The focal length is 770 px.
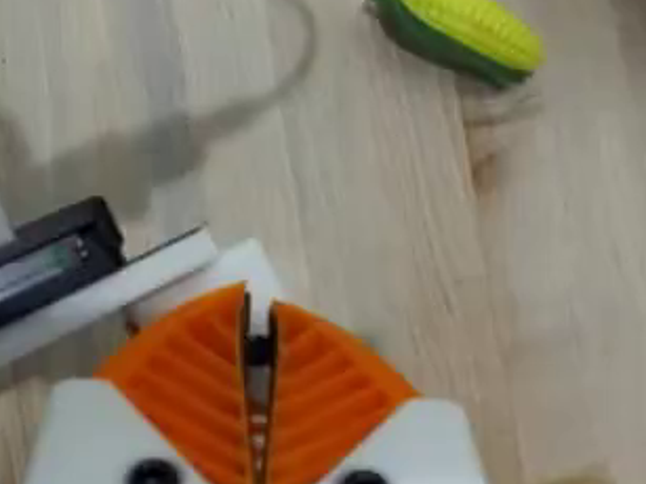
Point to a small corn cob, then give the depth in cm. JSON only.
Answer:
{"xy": [455, 24], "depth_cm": 37.9}

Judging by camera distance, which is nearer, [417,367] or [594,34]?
[417,367]

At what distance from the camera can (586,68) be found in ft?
1.391

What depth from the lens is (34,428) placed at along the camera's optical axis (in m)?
0.348

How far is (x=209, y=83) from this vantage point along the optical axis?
0.382 meters

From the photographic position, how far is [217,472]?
0.457 ft

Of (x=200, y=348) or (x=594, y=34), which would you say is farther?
(x=594, y=34)

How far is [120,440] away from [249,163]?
9.92 inches

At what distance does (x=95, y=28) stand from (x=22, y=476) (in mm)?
219

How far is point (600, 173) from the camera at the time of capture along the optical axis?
16.52 inches

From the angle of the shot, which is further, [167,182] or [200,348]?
[167,182]

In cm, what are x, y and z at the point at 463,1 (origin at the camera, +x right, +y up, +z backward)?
(6.5, 11.4, -38.1)

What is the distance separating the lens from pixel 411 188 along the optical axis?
0.398 meters

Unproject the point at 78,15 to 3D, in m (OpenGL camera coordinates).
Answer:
(-0.119, 0.111, -0.372)

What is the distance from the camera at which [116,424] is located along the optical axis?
146 mm

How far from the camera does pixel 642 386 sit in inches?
16.23

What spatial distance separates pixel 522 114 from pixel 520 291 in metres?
0.091

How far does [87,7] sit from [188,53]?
0.054 metres
